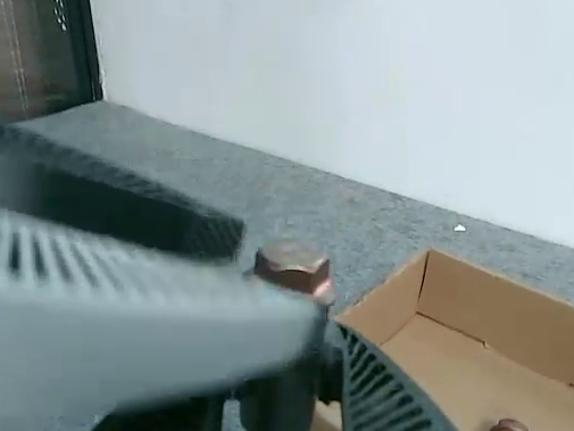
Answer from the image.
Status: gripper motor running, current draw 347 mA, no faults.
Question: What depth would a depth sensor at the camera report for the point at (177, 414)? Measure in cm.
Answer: 9.3 centimetres

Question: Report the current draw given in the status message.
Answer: 347 mA

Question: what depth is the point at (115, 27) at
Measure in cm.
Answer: 70.0 centimetres

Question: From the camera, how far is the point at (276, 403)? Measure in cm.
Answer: 11.5 centimetres

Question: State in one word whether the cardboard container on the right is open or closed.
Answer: Open

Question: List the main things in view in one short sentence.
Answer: A ribbed gripper, a copper-coloured bolt-like object, a cardboard box, a grey floor, a white wall and a dark panel in the corner are in view.

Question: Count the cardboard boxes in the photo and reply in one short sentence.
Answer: There is one cardboard box.

